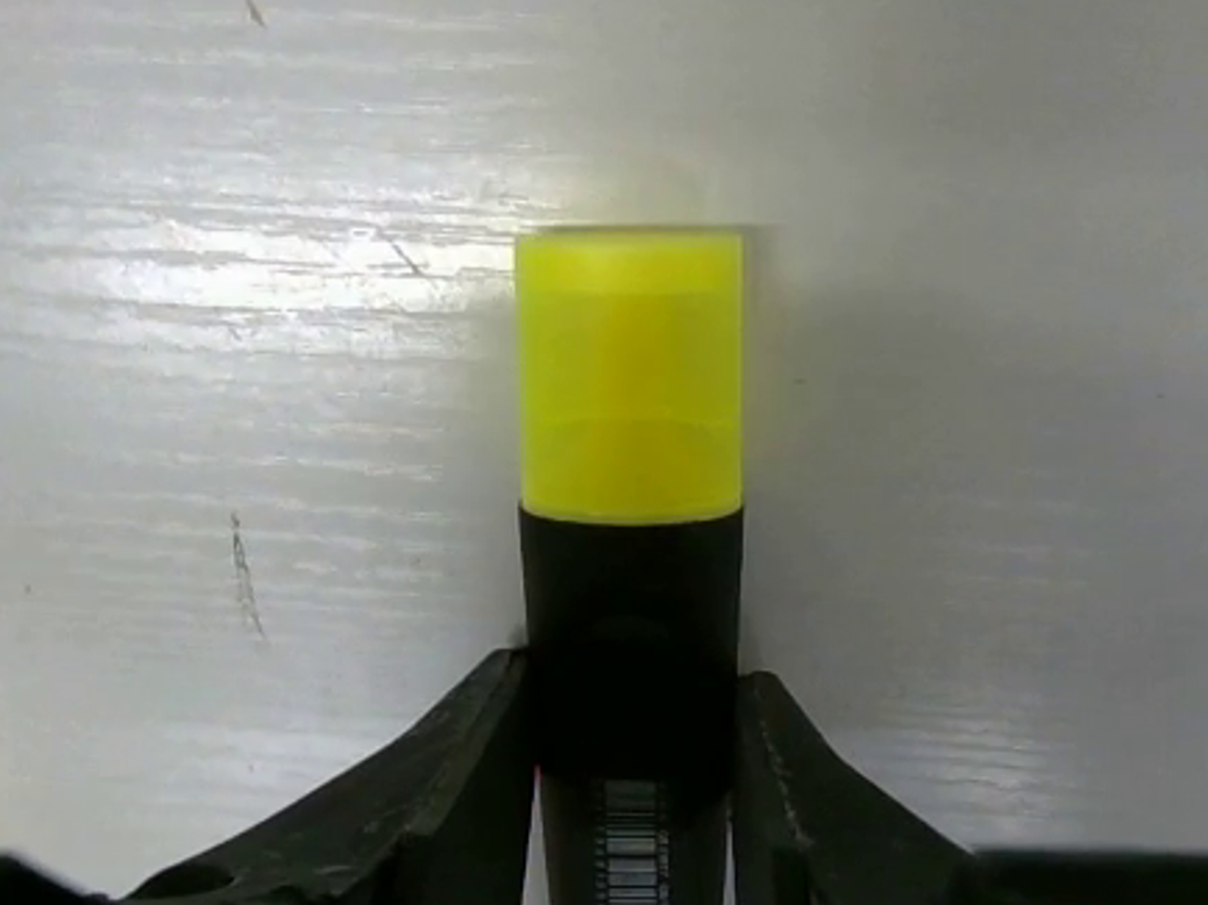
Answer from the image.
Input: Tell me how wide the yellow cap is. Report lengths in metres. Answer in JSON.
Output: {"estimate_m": 0.024}
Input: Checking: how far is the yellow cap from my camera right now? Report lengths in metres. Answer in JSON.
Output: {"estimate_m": 0.115}
